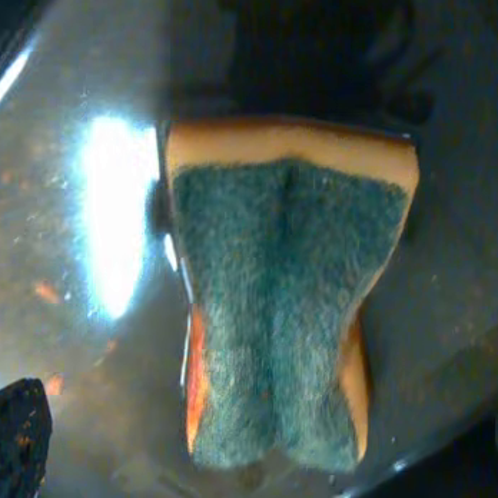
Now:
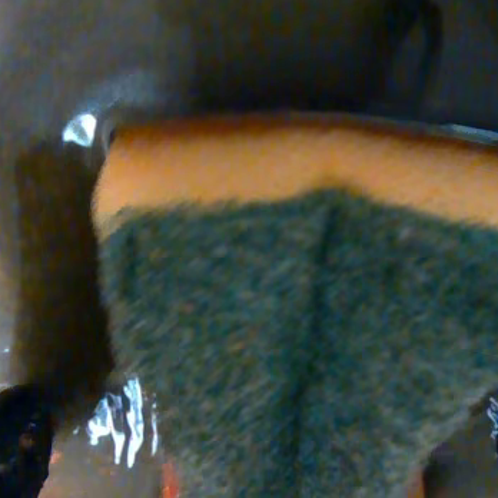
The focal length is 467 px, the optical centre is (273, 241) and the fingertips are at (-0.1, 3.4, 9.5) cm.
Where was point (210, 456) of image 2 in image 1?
[223, 306]
